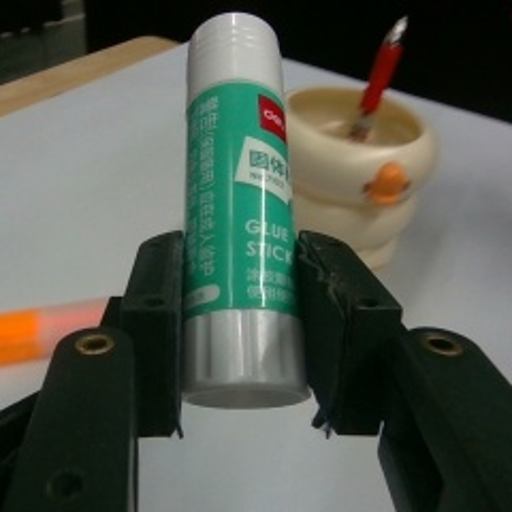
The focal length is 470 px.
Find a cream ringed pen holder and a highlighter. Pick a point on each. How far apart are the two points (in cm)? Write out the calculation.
Cream ringed pen holder: pixel (361, 180), depth ≈ 23.7 cm
Highlighter: pixel (16, 336), depth ≈ 23.2 cm
Difference in the image plane ≈ 19.2 cm
Depth difference = 23.7 - 23.2 = 0.5 cm
Distance = √(difference in the image plane² + depth difference²) = √(19.2² + 0.5²) = 19.2 cm
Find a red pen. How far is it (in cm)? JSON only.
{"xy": [389, 50], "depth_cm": 27.1}
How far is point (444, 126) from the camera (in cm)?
50.3
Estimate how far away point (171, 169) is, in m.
0.389
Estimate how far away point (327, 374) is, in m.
0.074
